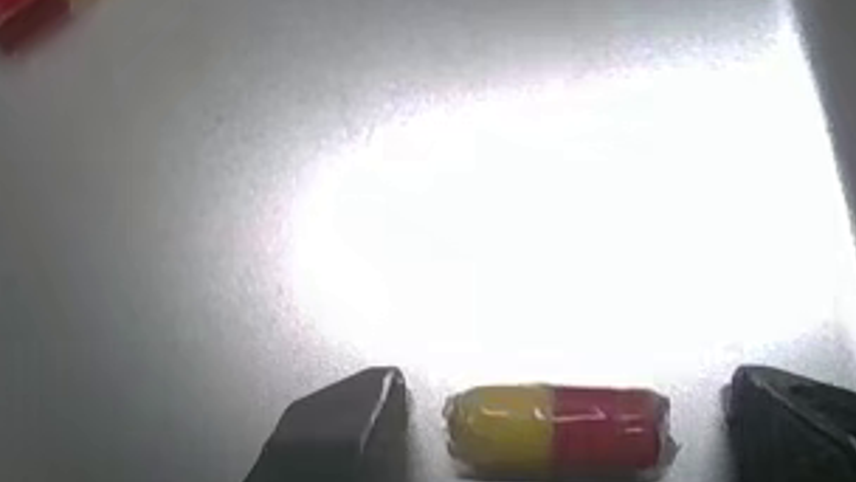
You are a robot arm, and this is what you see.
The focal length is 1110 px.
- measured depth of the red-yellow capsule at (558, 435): 10.2 cm
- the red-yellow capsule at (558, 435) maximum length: 2.1 cm
